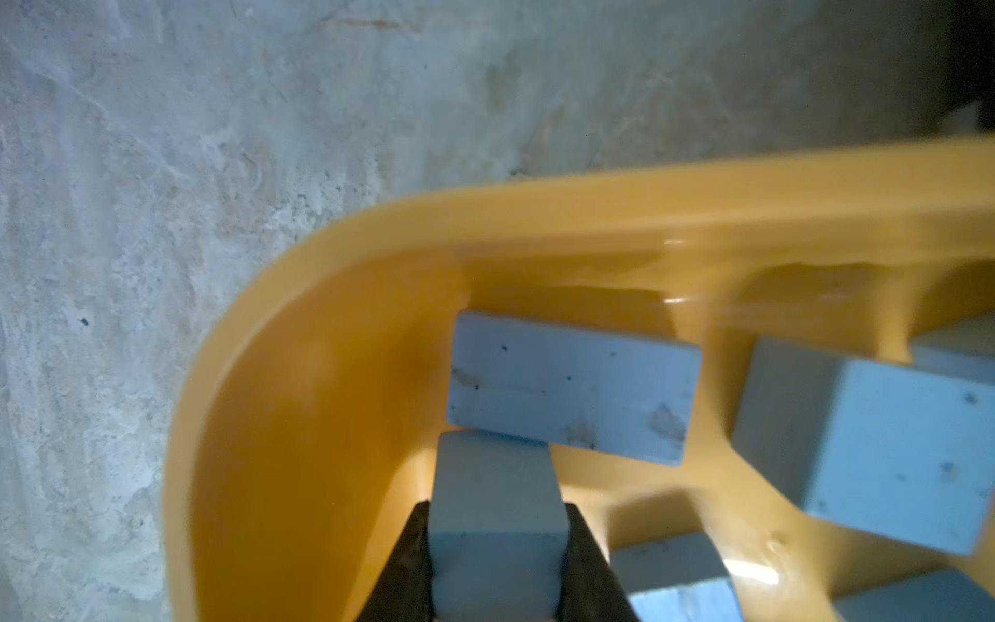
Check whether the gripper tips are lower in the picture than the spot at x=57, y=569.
no
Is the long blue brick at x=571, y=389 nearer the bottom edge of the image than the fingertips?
no
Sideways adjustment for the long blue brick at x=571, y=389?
20 mm to the right
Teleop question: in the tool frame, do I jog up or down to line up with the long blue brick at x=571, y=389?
up
